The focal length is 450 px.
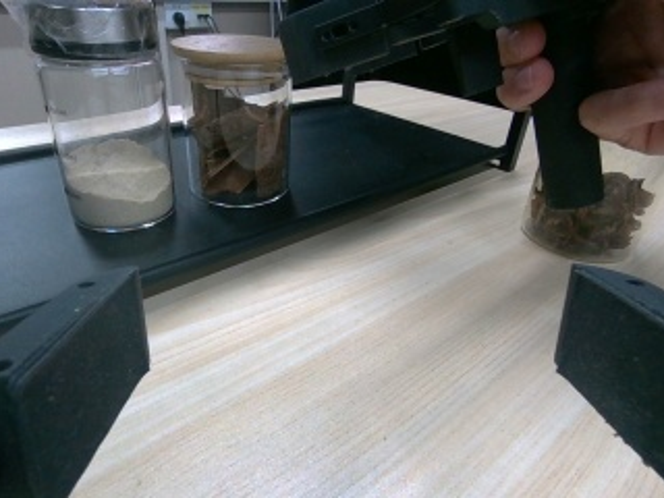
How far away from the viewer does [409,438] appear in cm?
15.2

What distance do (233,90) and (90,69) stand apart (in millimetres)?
68

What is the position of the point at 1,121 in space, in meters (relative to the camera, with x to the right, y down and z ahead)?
(-0.958, -0.370, 1.259)

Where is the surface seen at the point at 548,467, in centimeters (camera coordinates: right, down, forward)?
(7.0, 7.0, 14.6)

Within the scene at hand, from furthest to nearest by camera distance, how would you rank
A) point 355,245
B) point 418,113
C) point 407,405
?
1. point 418,113
2. point 355,245
3. point 407,405

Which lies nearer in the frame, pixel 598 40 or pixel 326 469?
pixel 326 469

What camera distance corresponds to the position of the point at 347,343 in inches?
7.46

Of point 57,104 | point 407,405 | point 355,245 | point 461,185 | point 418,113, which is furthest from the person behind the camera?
point 418,113

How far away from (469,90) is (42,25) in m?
0.18

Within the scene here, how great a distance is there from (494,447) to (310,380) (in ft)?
0.22

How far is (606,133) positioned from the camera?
0.18m

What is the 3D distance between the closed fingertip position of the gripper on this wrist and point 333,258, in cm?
13.2

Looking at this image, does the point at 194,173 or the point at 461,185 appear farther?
the point at 461,185

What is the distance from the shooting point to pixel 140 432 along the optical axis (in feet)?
0.48

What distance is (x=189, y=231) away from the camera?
24.2cm

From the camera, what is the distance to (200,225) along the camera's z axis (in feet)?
0.81

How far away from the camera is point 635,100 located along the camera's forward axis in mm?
163

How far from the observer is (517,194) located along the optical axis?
0.34 meters

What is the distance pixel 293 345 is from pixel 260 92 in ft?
0.45

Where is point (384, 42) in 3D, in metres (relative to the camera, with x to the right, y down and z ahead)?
(0.018, -0.072, 0.157)

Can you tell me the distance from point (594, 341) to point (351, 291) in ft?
0.49

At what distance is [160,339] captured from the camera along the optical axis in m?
0.18

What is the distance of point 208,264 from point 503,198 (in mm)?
221

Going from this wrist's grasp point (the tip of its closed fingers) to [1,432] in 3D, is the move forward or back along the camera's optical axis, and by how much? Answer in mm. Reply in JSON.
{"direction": "back", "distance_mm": 65}

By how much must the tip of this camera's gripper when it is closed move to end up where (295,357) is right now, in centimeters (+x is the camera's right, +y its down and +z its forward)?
(-2.0, 3.6, 6.7)

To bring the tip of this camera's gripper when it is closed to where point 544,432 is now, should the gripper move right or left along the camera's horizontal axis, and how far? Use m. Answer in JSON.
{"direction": "right", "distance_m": 0.068}

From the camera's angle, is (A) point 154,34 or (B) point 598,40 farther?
(A) point 154,34
